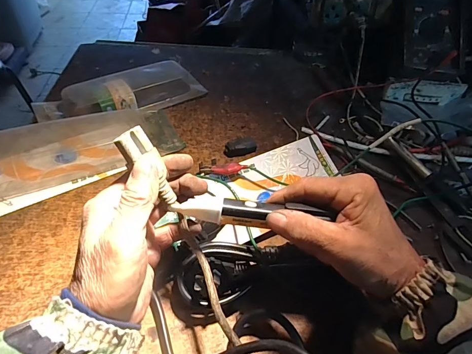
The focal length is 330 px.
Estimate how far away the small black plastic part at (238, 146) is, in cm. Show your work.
Edges: (223, 151), (257, 145)
Actual span ≈ 4.7 cm
Apparent span = √((257 − 223)² + (151 − 145)²) = 35 px
Distance from the camera = focal length × actual span ÷ apparent span = 330 × 4.7 ÷ 35 = 44.3 cm
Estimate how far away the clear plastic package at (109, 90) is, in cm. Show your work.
Edges: (37, 120), (197, 80)
Actual span ≈ 25.0 cm
Apparent span = √((197 − 37)² + (120 − 80)²) = 165 px
Distance from the camera = focal length × actual span ÷ apparent span = 330 × 25.0 ÷ 165 = 50.0 cm
